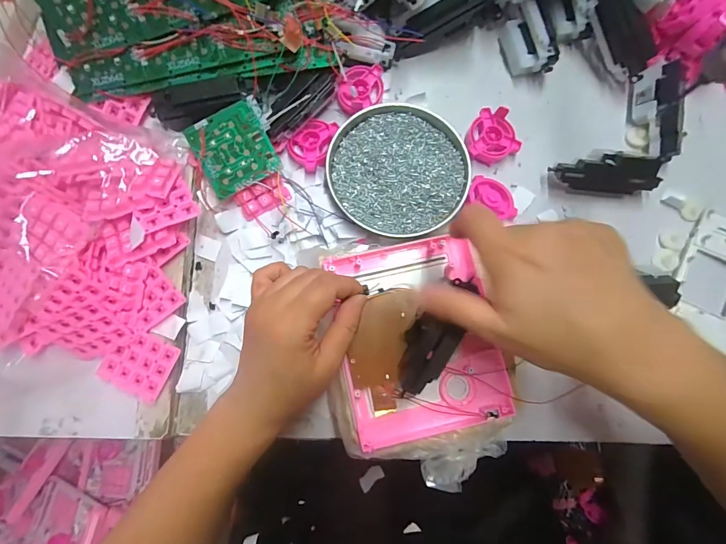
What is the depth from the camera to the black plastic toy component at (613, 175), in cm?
36.0
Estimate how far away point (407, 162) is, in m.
0.349
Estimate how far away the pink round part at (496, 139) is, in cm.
37.0
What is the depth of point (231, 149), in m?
0.339
